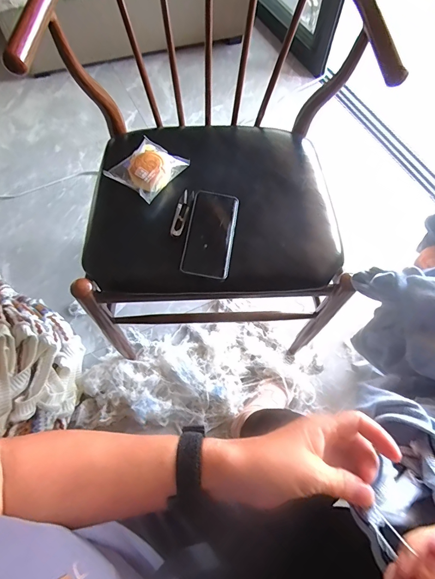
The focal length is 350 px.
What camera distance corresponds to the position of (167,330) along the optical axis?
0.95 meters

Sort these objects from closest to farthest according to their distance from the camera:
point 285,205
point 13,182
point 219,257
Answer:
point 219,257
point 285,205
point 13,182

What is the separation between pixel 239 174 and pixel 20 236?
2.466 ft

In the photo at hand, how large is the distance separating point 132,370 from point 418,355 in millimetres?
653

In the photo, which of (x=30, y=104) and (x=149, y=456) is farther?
(x=30, y=104)

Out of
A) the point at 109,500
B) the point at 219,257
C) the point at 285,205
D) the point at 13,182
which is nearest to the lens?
the point at 109,500

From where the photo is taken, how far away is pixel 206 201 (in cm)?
60.3

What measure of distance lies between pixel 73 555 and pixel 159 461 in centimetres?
8.1

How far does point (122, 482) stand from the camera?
0.939ft

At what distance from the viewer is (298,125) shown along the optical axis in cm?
70.5

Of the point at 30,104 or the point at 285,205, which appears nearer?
the point at 285,205

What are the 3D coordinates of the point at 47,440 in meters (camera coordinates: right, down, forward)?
(-0.145, 0.129, 0.298)

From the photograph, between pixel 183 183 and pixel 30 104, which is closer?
pixel 183 183

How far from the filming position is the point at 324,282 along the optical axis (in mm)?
593

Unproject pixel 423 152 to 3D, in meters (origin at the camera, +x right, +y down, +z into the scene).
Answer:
(0.920, -0.615, 1.565)

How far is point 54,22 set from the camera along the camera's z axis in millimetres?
504

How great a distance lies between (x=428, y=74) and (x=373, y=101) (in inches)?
8.57

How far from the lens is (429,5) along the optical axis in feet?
4.42

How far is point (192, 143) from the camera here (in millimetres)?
691

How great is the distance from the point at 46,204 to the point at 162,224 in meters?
0.71

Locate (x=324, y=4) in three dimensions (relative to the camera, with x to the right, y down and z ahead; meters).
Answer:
(0.377, -1.005, 1.232)

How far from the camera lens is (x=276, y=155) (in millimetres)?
668

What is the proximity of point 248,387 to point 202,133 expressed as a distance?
0.60 meters
